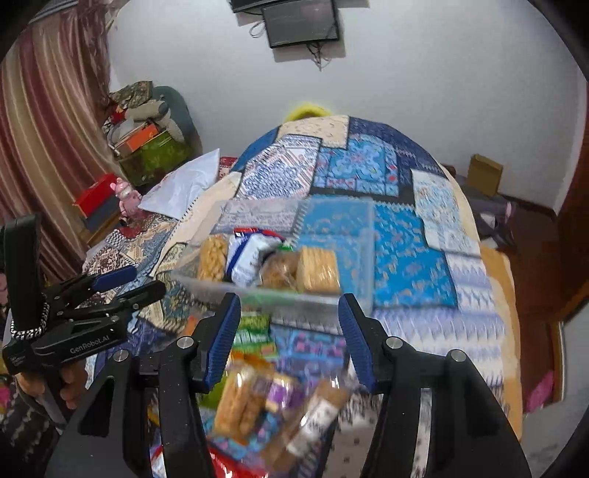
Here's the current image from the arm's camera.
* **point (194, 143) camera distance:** 159.1 centimetres
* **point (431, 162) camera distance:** 50.6 centimetres
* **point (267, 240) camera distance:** 30.6 centimetres
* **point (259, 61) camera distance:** 104.3 centimetres
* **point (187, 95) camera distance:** 129.7 centimetres
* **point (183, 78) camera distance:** 119.5 centimetres
